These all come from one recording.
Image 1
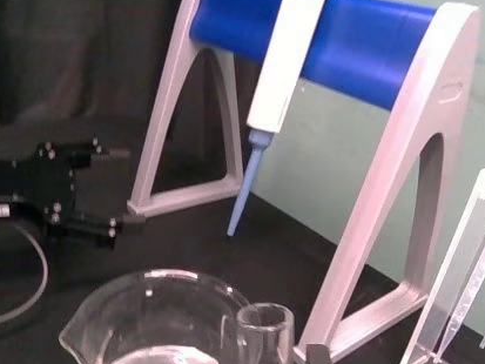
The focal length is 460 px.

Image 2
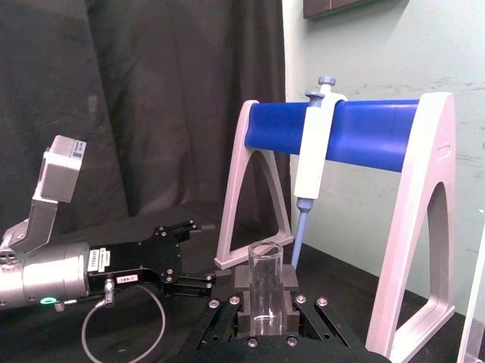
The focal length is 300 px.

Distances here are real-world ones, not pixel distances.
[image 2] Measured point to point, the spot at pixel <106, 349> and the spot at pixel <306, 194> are 30.2 cm apart.
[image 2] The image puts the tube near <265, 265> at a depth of 14.2 cm.
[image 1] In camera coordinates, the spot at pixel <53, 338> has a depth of 36.6 cm.
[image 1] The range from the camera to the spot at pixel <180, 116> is 95.2 cm.
